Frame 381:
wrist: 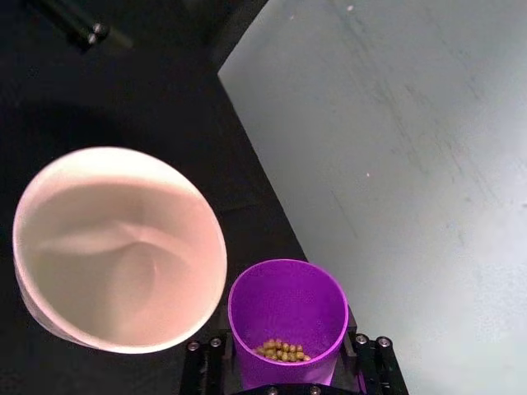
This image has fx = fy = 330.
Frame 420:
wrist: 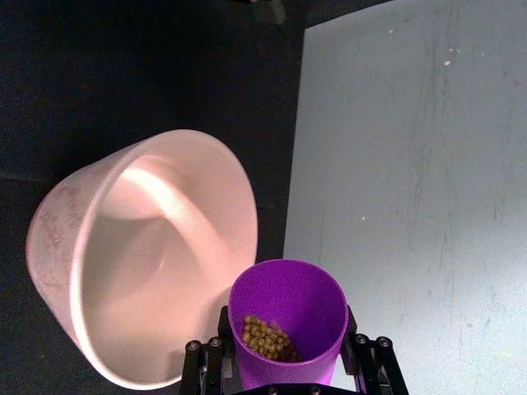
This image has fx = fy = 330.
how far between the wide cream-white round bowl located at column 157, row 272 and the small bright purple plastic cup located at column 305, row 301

Approximately 0.123 meters.

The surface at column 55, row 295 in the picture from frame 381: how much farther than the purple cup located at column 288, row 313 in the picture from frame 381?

Approximately 0.036 meters.

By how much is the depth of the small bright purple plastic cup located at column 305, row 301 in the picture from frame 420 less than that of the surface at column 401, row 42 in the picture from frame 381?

0.464 meters.

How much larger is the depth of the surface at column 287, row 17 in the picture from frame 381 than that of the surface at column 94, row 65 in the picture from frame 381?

Approximately 0.414 meters.

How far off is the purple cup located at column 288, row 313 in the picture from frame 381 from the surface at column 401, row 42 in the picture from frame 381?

Approximately 0.642 meters.

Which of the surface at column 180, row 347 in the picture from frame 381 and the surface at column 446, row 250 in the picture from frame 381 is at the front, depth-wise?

The surface at column 180, row 347 in the picture from frame 381.

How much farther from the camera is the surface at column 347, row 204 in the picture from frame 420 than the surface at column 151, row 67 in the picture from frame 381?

0.299 meters.

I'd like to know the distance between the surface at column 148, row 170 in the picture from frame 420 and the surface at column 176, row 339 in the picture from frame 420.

Approximately 0.109 meters.

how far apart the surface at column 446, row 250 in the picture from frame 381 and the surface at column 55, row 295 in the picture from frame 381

Approximately 0.639 meters.

